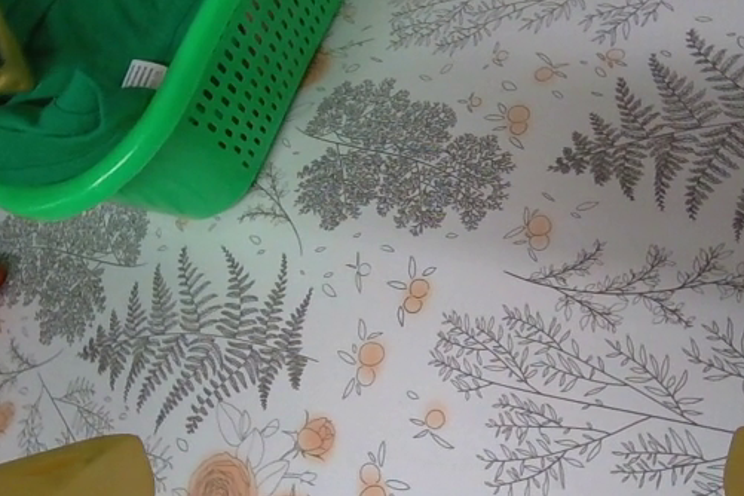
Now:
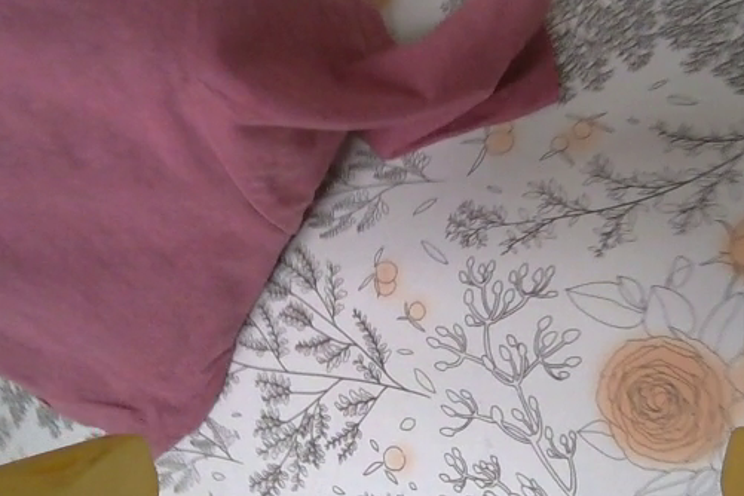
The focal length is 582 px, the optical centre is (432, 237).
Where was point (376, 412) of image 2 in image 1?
out of view
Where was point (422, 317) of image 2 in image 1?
out of view
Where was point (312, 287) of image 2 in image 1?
out of view
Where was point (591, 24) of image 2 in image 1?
out of view
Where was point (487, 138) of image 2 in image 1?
out of view
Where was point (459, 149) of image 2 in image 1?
out of view
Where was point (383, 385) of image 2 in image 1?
out of view
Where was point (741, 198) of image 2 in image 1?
out of view
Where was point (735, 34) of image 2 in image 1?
out of view
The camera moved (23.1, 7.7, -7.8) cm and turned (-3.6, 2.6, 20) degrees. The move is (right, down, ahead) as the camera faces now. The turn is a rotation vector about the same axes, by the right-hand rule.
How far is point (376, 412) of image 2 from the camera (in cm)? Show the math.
In image 1: out of view, so can't triangulate
Depth ≈ 21.9 cm
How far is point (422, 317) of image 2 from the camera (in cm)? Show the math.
In image 1: out of view, so can't triangulate
Depth ≈ 21.7 cm
